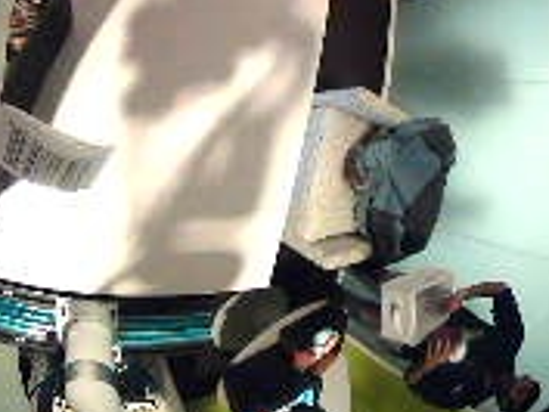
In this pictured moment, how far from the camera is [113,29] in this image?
0.241 m

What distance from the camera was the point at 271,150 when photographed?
48.6 centimetres

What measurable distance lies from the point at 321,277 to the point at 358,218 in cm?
96.8

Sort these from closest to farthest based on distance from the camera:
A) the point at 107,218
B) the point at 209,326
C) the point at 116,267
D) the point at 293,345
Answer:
the point at 107,218
the point at 116,267
the point at 209,326
the point at 293,345

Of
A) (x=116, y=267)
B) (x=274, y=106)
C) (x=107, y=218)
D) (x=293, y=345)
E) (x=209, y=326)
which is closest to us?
(x=107, y=218)

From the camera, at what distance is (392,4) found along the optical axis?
70.47 inches

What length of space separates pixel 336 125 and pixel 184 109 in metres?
0.837

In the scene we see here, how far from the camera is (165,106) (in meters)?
0.336

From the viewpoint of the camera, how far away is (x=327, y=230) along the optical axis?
1.176m

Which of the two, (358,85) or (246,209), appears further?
(358,85)

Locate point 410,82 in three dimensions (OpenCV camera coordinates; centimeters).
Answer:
(131.2, -108.6, 178.3)

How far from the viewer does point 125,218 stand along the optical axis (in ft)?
1.156

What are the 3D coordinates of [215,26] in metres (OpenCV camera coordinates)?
(-0.106, -0.326, 0.332)

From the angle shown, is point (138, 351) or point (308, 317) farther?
point (308, 317)

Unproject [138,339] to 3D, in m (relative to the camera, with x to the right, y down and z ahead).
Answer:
(-0.311, 0.336, 0.470)

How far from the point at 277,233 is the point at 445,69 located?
2.136m

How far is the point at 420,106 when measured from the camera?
5.712 feet

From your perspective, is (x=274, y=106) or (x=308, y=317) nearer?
(x=274, y=106)

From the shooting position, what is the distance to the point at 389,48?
6.268 feet

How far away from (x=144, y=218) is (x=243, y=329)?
1537 mm

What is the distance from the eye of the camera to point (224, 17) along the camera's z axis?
1.098 ft

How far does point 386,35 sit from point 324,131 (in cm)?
193.9

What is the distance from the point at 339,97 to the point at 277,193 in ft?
2.284
